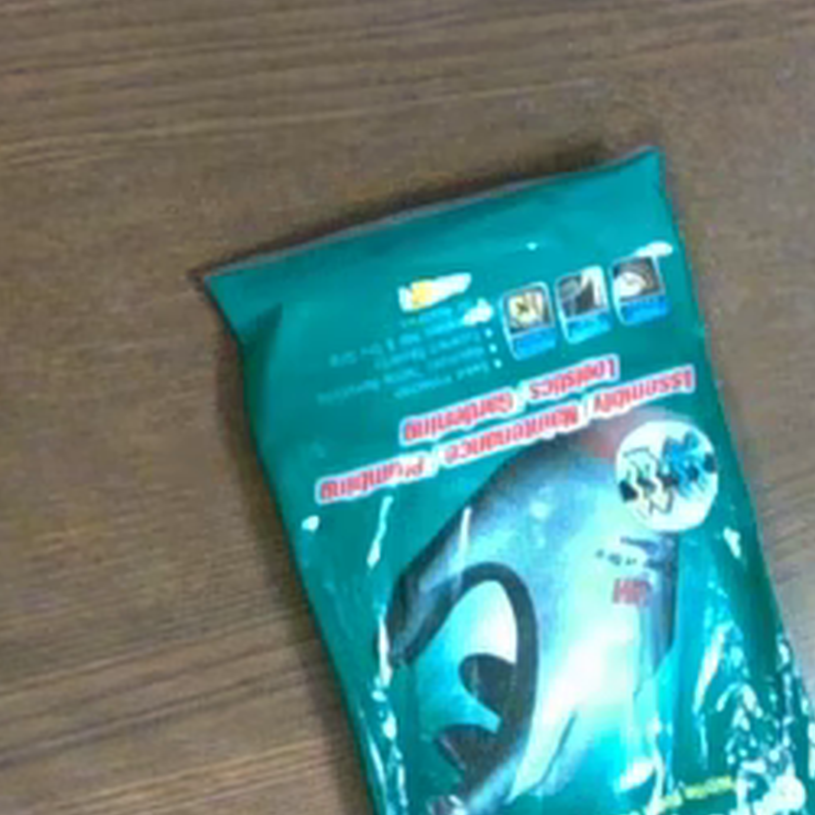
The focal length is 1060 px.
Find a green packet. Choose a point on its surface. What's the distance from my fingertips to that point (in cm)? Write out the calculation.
Where the fingertips would meet: at (353, 716), depth: about 9.5 cm
Green packet: at (472, 339), depth: about 30.1 cm
Forward = object depth - fingertip depth = 30.1 - 9.5 = 20.6 cm
Right of the fingertips: about 3.2 cm
Down from the fingertips: about -3.5 cm
Straight-line distance = sqrt(forward^2 + right^2 + down^2) = sqrt(20.6^2 + 3.2^2 + (-3.5)^2) = 21.1 cm
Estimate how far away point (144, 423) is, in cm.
30.1
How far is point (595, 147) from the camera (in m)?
0.330
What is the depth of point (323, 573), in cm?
29.5
